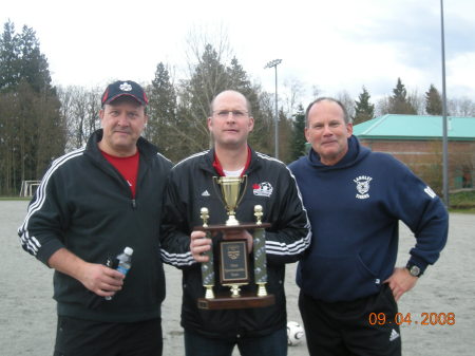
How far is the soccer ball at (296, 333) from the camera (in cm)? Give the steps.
Opposite edges: (295, 321), (295, 346)
Real span ≈ 30.3 cm
Span in the image = 346 - 321 = 25 px
Focal length ≈ 470 px
Distance = focal length × real span / span in the image = 470 × 30.3 / 25 = 569.6 cm
